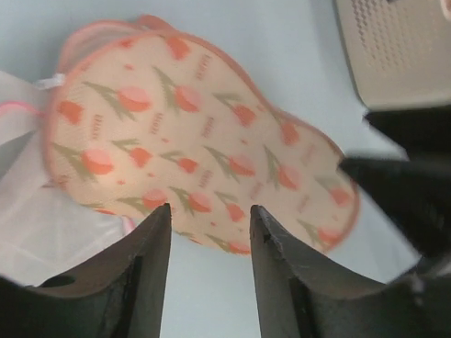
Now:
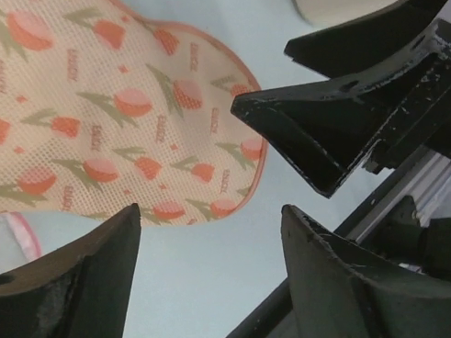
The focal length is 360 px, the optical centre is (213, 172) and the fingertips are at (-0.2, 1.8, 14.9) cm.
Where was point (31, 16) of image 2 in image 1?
[192, 90]
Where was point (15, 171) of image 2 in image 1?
[143, 189]
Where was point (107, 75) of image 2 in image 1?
[230, 142]
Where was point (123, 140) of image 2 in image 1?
[224, 187]
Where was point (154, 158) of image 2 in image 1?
[242, 208]
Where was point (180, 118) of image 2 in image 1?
[274, 190]
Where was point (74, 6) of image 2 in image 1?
[224, 90]
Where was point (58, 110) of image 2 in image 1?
[186, 153]
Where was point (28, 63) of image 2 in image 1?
[178, 118]
